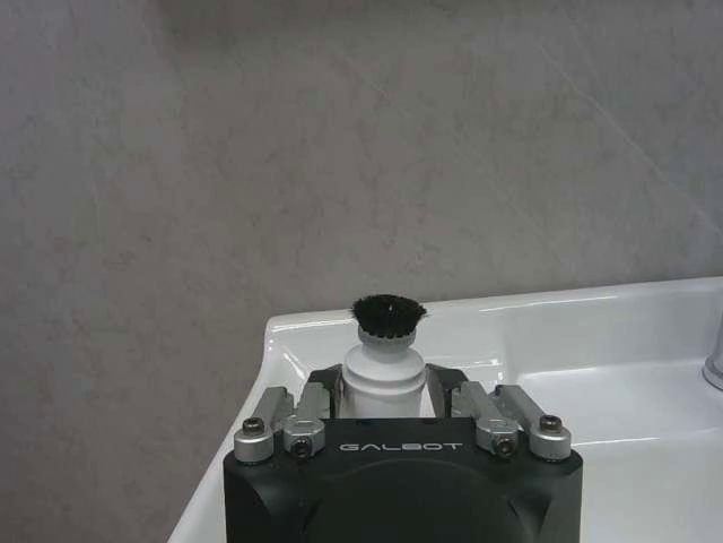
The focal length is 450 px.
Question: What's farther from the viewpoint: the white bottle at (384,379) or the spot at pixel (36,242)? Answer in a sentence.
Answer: Between the white bottle at (384,379) and the spot at pixel (36,242), the greater distance from the camera belongs to the spot at pixel (36,242).

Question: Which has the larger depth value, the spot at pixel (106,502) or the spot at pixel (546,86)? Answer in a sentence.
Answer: In this photo, of the spot at pixel (106,502) and the spot at pixel (546,86), the more distant one is the spot at pixel (106,502).

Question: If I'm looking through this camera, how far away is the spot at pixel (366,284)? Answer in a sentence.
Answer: Judging by eye, the spot at pixel (366,284) is 415 mm from the camera.

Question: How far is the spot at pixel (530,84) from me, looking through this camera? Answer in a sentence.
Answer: Seen from the camera, the spot at pixel (530,84) lies at a depth of 358 mm.

